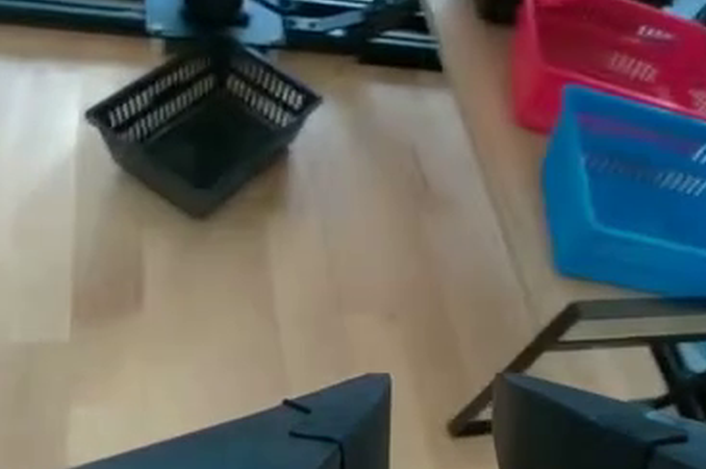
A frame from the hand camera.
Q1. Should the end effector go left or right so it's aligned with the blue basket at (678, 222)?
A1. right

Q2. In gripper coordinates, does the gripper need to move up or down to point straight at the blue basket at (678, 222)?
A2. down

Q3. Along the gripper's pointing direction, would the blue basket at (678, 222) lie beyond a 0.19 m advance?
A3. yep

